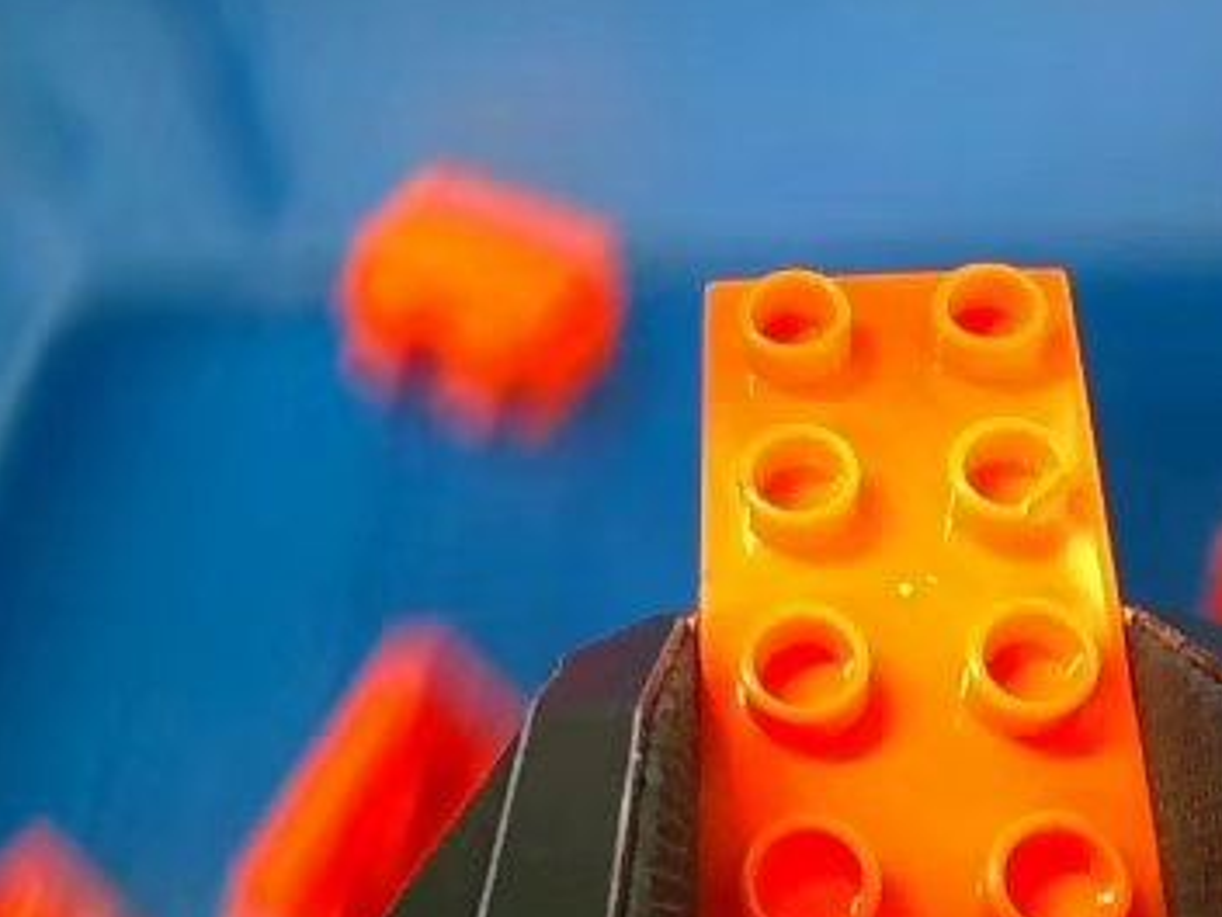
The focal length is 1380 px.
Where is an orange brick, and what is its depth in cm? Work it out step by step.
Pixel: (928, 831)
Opposite edges: (702, 653), (1123, 653)
Apparent size = 1123 - 702 = 421 px
True size: about 2.9 cm
Depth = focal length * true size / apparent size = 1380 * 2.9 / 421 = 9.5 cm
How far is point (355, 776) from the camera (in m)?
0.15
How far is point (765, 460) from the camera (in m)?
0.10
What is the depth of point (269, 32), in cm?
20.2
